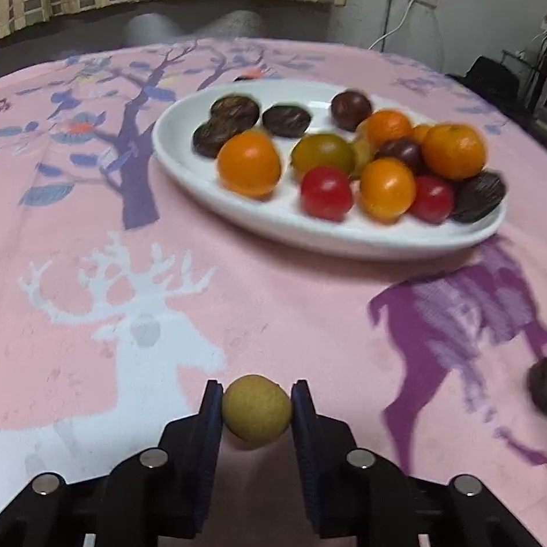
Operator: What's the 3D distance the small yellow fruit at (255, 405) to the white oval plate at (277, 217)? Round it.
Robot: Best guess: 3 in.
Operator: depth check: the white oval plate vs the small yellow fruit at (255, 405), which is farther
Robot: The white oval plate is the more distant one.
Operator: The small yellow fruit at (255, 405): how wide? Round it.
Robot: 1 in or so.
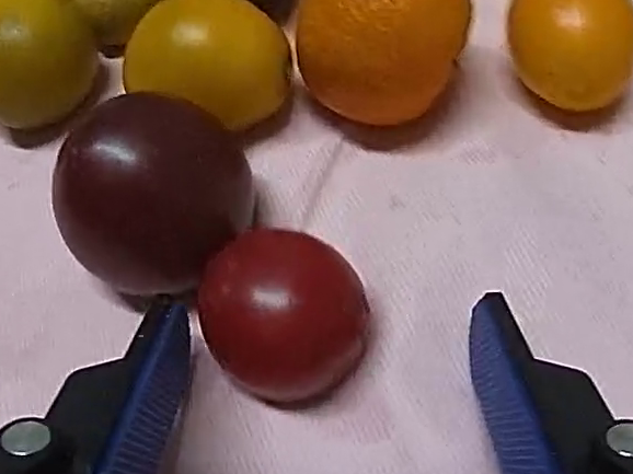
Operator: What's the 3D distance the smooth orange fruit at (574, 29) to the red cherry tomato at (282, 304)? Round it.
Robot: Best guess: 4 in.
Operator: depth check: the smooth orange fruit at (574, 29) vs the red cherry tomato at (282, 304), which is farther
Robot: The smooth orange fruit is the more distant one.
Operator: The red cherry tomato at (282, 304): how wide? Round it.
Robot: 1 in or so.
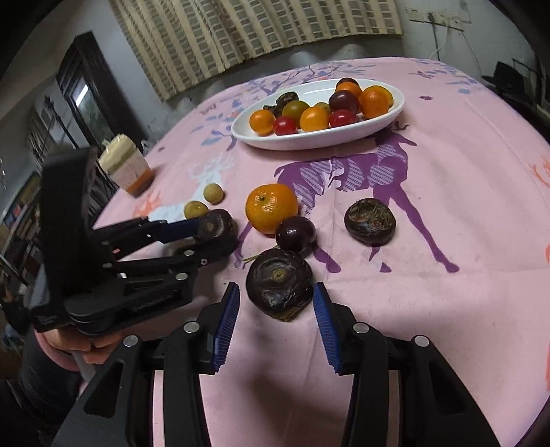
Operator: What's the 3D distance the white oval plate at (316, 92) to the smooth dark purple fruit at (295, 233)? Round it.
Robot: Best guess: 13 in.
Operator: depth check: the smooth dark purple fruit at (295, 233) vs the dark wrinkled round fruit at (279, 287), which is farther
Robot: The smooth dark purple fruit is the more distant one.
